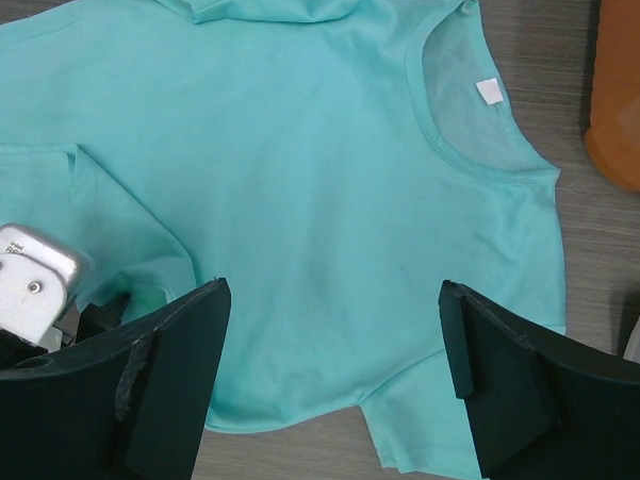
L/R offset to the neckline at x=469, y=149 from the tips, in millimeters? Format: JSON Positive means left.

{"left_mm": -114}

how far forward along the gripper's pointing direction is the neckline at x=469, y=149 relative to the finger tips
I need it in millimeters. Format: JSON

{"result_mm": 220}

